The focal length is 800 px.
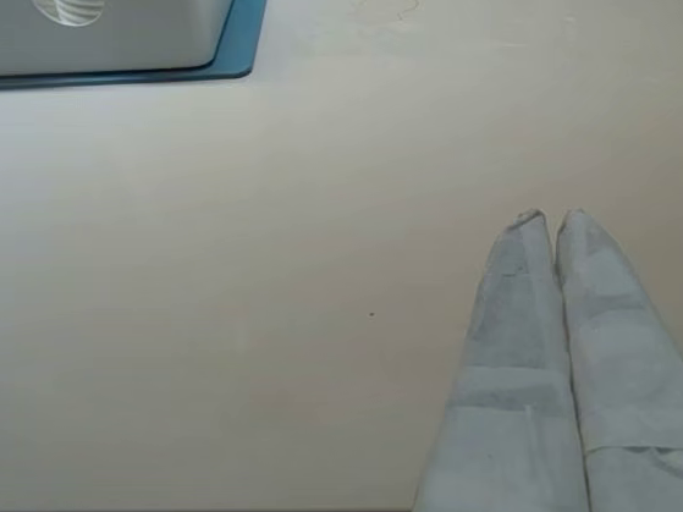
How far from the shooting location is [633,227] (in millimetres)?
369

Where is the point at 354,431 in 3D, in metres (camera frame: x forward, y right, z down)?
(0.297, 0.006, 0.065)

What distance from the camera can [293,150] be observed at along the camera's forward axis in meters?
0.447

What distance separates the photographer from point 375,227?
0.388m

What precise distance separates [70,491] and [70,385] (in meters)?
0.051

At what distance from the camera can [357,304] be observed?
349 mm

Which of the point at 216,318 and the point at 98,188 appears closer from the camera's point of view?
the point at 216,318

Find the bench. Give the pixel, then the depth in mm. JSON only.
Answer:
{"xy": [192, 299], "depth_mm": 364}

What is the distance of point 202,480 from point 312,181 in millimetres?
179

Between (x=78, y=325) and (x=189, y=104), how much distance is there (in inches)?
7.06

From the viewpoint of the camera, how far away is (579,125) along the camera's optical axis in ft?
1.451

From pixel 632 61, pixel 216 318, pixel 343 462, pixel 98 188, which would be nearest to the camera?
pixel 343 462

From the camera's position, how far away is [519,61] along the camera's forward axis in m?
0.505

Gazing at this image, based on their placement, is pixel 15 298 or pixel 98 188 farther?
pixel 98 188

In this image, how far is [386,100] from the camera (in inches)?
18.85

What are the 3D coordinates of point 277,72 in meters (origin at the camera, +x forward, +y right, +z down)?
(0.516, -0.036, -0.112)

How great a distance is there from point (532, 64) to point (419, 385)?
0.891ft

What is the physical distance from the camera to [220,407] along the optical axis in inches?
12.40
